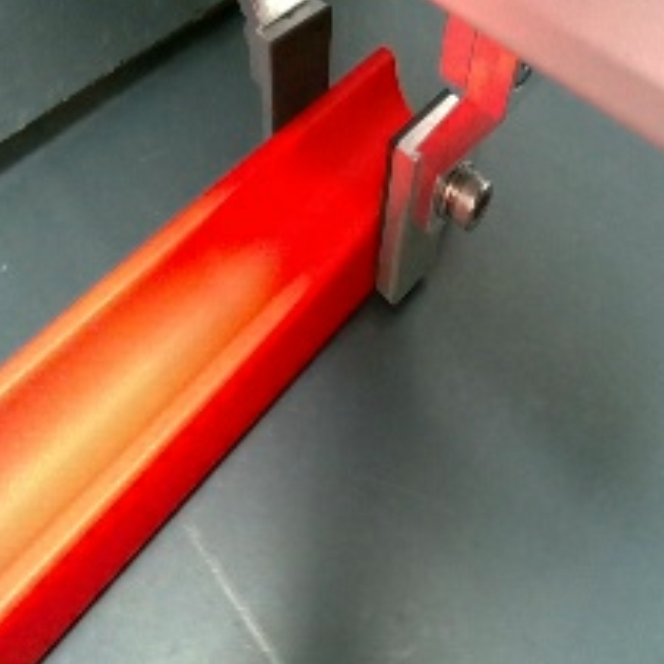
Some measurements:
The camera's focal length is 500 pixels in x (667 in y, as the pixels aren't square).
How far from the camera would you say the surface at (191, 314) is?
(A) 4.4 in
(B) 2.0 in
(A) 4.4 in
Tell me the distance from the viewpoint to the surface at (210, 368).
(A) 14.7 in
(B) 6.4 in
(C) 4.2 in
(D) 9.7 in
(C) 4.2 in
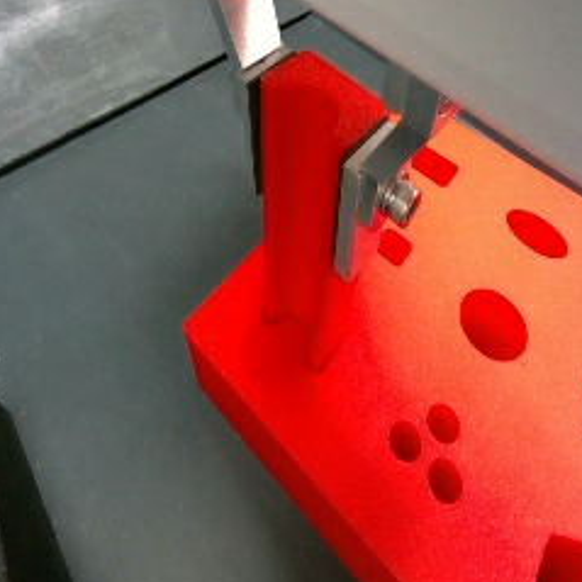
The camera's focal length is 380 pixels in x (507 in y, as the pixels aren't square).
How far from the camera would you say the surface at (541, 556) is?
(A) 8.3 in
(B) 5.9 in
(B) 5.9 in
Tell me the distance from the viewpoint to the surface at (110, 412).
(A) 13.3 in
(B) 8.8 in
(B) 8.8 in
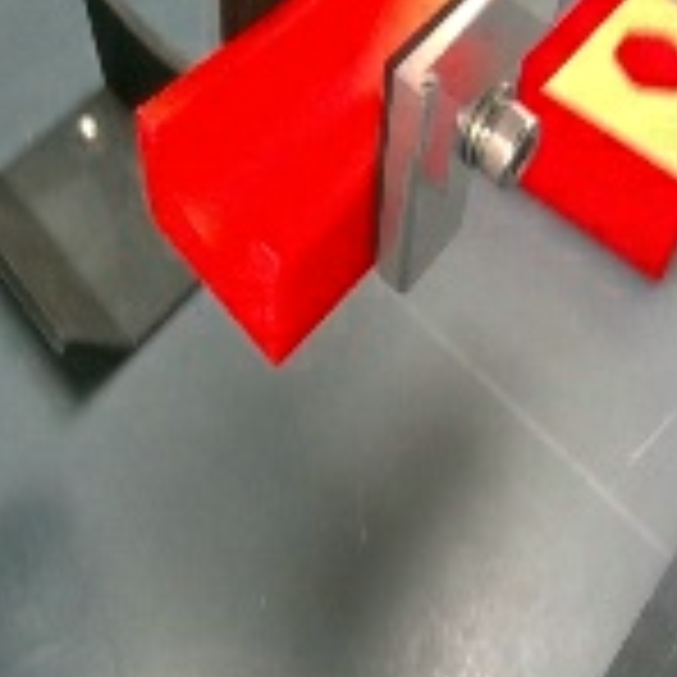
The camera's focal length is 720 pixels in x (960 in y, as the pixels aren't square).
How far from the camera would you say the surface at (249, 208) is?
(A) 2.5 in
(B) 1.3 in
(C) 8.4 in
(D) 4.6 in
(D) 4.6 in
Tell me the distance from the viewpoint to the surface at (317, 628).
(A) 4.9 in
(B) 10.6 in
(B) 10.6 in
